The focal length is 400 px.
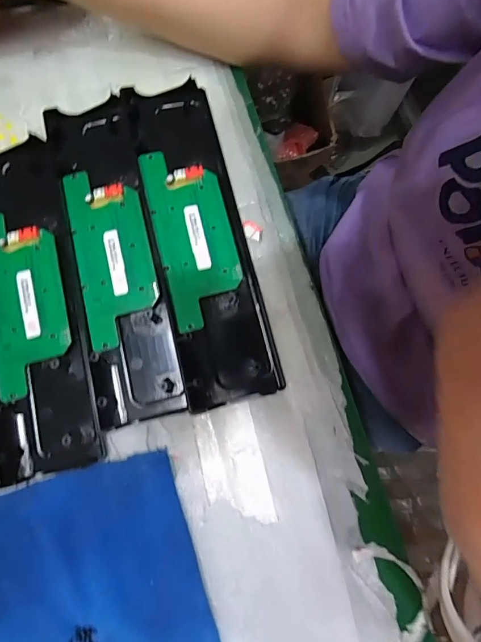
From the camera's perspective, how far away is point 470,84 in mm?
239

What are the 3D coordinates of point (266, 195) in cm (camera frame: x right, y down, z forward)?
(2.1, -10.2, 31.3)

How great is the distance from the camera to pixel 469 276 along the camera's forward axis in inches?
11.11

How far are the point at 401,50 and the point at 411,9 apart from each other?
0.092 ft

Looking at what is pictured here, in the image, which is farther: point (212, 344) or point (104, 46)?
point (104, 46)

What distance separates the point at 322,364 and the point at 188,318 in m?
0.102

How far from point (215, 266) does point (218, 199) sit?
54mm

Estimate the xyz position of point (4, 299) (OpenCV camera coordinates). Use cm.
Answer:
(-17.2, -1.7, 29.0)

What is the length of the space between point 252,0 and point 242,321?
0.793 feet

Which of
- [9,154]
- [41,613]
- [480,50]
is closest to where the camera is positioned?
[480,50]

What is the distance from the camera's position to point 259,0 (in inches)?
11.08

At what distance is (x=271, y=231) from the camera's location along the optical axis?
0.307 meters

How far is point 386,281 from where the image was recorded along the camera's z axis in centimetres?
36.2

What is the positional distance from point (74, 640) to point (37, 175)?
0.323 metres

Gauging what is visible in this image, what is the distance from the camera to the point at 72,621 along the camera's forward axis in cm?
27.0

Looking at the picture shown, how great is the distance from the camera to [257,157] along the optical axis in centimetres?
31.6

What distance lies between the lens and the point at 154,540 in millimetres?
278

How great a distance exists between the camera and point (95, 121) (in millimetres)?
311

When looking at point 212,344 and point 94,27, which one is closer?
point 212,344

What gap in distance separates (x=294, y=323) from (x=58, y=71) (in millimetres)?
293

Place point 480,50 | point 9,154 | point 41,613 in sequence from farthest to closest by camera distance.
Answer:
1. point 9,154
2. point 41,613
3. point 480,50

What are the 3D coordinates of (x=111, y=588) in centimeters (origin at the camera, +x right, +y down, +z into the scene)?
(-8.3, 16.9, 27.4)
